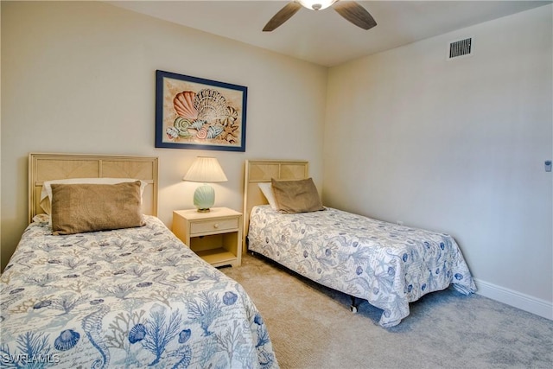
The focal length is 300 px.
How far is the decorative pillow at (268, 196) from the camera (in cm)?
358.6
